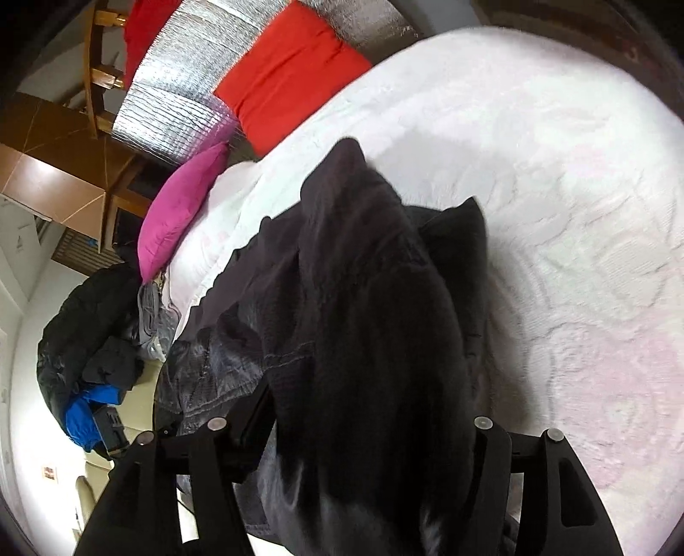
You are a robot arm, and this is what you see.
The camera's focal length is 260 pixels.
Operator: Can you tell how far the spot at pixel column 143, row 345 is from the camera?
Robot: about 65.2 centimetres
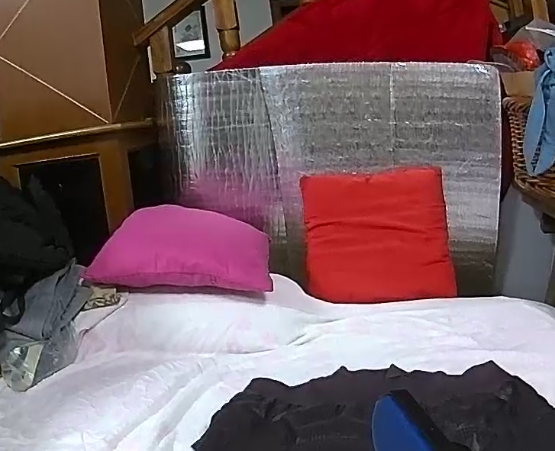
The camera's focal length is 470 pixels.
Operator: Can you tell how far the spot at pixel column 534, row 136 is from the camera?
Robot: about 86.1 centimetres
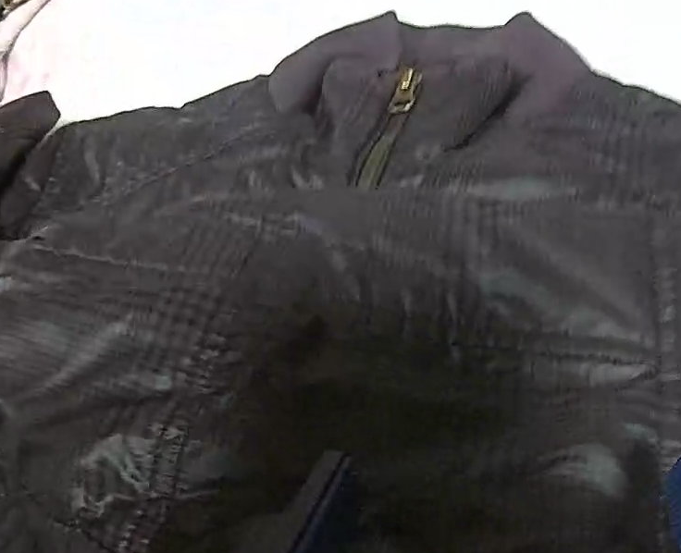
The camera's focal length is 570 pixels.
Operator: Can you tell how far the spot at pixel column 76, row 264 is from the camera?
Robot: about 21.1 centimetres
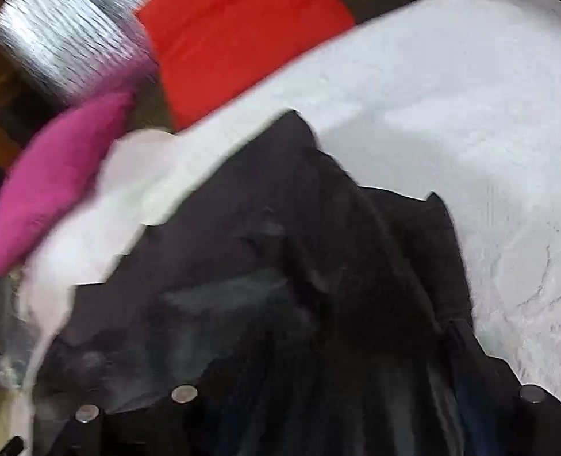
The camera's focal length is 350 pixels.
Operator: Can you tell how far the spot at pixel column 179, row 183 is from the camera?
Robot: about 46.0 centimetres
